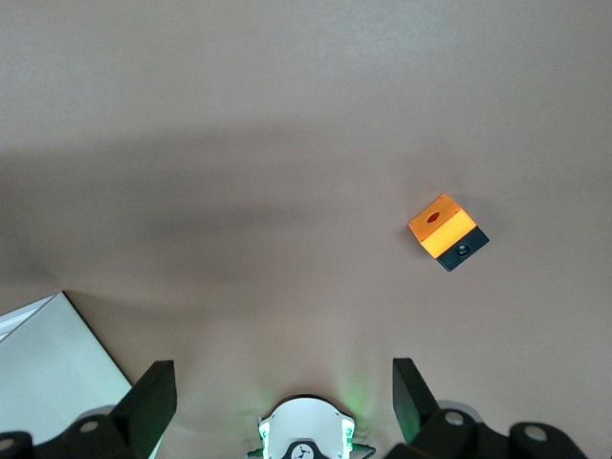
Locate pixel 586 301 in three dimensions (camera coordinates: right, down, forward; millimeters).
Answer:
(469, 119, 617)

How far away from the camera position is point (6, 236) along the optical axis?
1.928 ft

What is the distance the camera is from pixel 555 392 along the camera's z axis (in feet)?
2.283

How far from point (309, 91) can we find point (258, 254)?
0.259 meters

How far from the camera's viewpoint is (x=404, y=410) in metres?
0.132

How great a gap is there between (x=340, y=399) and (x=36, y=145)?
66.6 centimetres

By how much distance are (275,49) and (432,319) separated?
0.493m

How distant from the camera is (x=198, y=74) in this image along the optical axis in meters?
0.491

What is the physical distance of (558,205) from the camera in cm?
55.2

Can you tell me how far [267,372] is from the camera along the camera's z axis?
68.9 centimetres

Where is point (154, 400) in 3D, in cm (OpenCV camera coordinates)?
(-5.4, 5.9, 12.9)

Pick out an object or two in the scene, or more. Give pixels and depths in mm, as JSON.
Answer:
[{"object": "orange block", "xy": [445, 230], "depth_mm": 493}]

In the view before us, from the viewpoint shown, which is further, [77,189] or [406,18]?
[77,189]

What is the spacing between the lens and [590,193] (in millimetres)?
544

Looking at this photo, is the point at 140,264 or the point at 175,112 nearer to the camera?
the point at 175,112

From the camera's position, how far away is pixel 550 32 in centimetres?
46.4

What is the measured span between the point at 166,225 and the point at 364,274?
324 mm
